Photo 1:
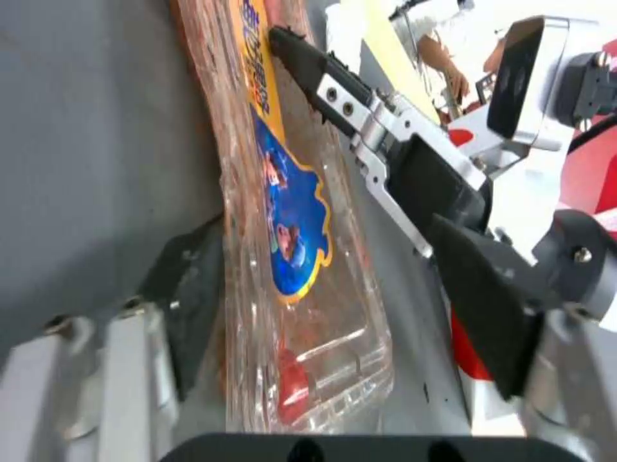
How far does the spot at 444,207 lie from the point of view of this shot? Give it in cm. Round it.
15 centimetres
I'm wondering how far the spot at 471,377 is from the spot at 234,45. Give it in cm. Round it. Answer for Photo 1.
33 centimetres
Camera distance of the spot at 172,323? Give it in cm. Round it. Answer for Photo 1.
9 centimetres
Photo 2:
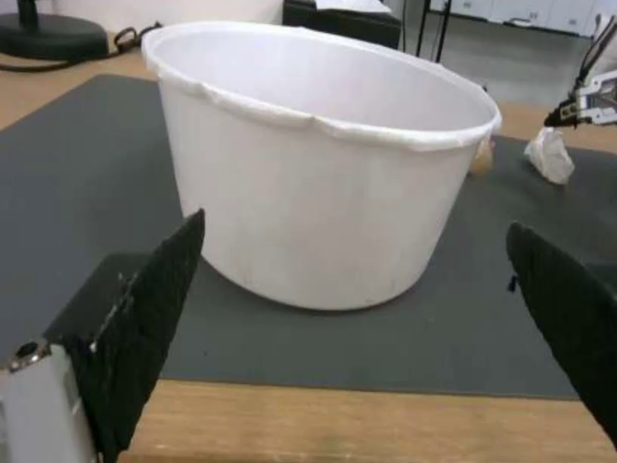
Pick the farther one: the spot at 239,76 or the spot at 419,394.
the spot at 239,76
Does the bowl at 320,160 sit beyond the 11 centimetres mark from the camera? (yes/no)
yes
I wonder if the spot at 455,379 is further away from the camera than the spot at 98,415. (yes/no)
yes
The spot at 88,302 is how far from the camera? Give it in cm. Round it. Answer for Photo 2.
8 centimetres
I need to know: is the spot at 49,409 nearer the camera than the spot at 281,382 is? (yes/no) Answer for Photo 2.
yes
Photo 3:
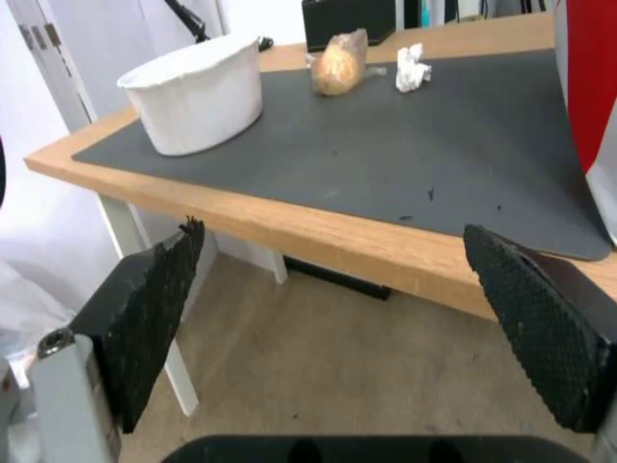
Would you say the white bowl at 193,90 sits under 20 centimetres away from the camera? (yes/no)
no
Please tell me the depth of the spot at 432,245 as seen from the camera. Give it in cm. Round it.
25 centimetres
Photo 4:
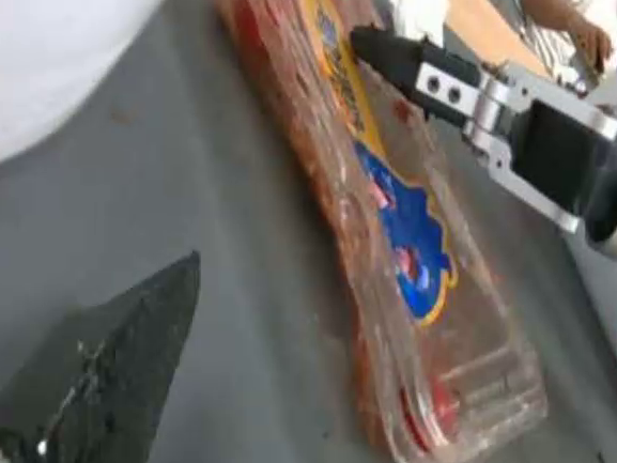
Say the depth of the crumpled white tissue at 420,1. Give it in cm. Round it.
38 centimetres
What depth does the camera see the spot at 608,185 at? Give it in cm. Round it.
20 centimetres
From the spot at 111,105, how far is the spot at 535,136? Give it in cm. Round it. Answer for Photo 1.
18 centimetres
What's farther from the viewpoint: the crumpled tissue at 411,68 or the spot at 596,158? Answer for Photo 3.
the crumpled tissue at 411,68
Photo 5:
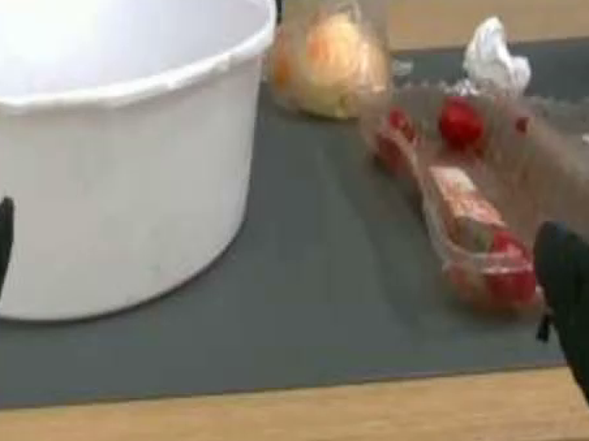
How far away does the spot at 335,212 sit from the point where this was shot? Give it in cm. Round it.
39 centimetres
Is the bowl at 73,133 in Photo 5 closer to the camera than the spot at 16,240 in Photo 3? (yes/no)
yes
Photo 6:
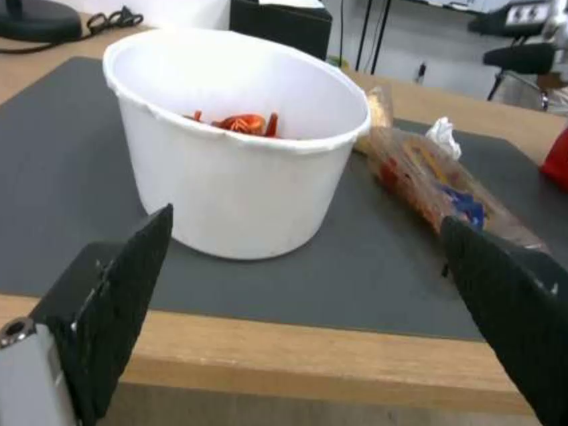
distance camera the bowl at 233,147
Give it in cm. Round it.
21 centimetres
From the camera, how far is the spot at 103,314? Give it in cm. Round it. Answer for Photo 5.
30 centimetres
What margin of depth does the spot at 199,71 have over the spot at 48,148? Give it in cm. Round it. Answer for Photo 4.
7 centimetres
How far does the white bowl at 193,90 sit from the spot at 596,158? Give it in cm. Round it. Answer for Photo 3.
43 centimetres
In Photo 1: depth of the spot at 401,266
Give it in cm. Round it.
33 centimetres
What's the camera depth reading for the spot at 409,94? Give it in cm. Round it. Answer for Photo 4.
24 centimetres
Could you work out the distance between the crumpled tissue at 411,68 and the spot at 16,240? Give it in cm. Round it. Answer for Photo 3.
124 centimetres
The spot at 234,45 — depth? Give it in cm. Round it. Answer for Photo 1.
15 centimetres
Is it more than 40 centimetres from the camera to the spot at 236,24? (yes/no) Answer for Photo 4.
no
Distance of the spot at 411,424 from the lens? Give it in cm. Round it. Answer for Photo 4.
17 centimetres
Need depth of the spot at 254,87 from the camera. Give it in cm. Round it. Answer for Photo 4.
25 centimetres
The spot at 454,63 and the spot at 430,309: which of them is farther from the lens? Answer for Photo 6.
the spot at 454,63
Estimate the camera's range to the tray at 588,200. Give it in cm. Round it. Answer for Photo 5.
34 centimetres
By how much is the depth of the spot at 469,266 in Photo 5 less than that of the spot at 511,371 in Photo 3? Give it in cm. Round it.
71 centimetres
